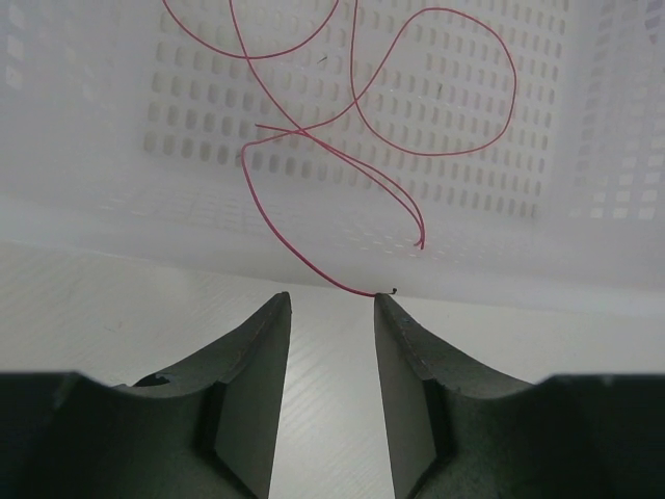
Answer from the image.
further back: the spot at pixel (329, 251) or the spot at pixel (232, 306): spot at pixel (232, 306)
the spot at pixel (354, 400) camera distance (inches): 10
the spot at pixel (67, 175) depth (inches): 8
